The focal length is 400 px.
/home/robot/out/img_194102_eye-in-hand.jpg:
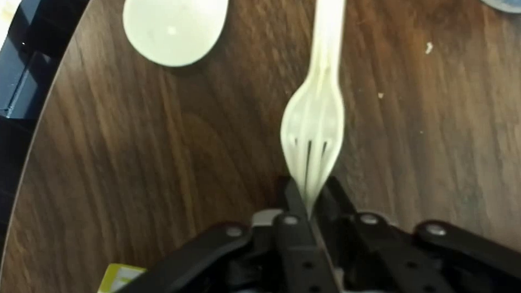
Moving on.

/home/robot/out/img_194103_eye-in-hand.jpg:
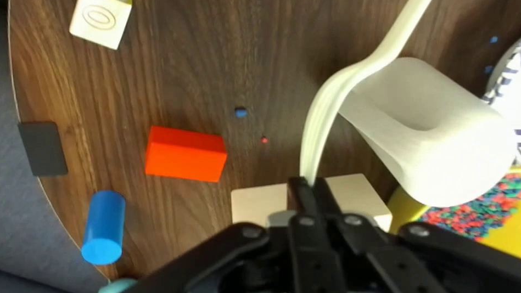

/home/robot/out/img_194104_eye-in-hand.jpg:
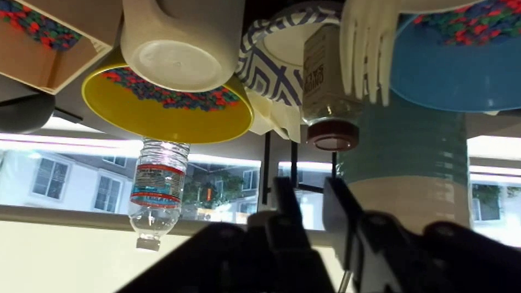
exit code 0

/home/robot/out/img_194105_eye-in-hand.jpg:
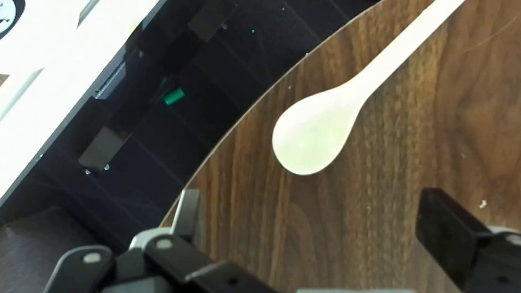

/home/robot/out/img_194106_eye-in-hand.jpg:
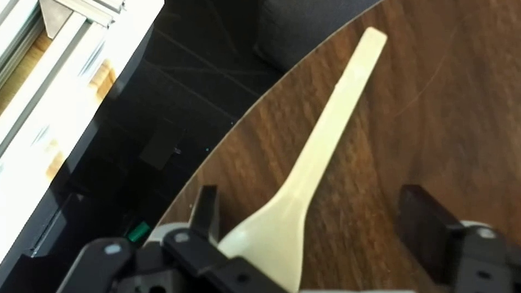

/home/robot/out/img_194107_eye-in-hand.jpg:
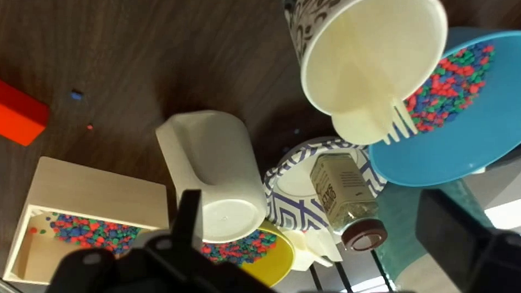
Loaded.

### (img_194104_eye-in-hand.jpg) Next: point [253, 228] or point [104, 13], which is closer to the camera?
Point [253, 228], by the look of it.

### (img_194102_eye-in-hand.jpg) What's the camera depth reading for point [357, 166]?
Looks like 7.4 inches.

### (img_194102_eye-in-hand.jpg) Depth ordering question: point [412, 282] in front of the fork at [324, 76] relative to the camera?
yes

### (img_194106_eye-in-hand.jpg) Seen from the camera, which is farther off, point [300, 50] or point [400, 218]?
The more distant is point [300, 50].

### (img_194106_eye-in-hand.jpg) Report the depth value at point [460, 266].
I'd say 3.9 inches.

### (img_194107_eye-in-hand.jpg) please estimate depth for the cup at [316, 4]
Somewhere near 9.7 inches.

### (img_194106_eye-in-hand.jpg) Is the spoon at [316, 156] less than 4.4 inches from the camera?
no

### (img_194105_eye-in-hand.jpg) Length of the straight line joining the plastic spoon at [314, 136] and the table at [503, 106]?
I'd say 4.5 inches.

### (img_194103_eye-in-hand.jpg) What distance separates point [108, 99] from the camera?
Maybe 12.1 inches.

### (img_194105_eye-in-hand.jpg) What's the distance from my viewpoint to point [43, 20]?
I'd estimate 14.4 inches.

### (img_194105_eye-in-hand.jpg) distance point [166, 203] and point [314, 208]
Best guess: 45.9 inches.

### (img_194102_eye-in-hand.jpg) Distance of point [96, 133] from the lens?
Around 6.4 inches.

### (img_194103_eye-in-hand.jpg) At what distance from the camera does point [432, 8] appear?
Around 13.0 inches.

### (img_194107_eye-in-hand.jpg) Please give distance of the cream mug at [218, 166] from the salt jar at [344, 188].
About 6.0 inches apart.

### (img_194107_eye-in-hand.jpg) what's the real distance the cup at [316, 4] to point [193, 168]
Close to 6.5 inches.

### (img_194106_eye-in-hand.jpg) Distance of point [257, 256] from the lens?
It's roughly 6.2 inches from the lens.

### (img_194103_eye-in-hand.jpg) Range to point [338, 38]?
Approximately 12.8 inches.

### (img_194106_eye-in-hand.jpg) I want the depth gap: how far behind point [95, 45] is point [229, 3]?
Close to 40.1 inches.

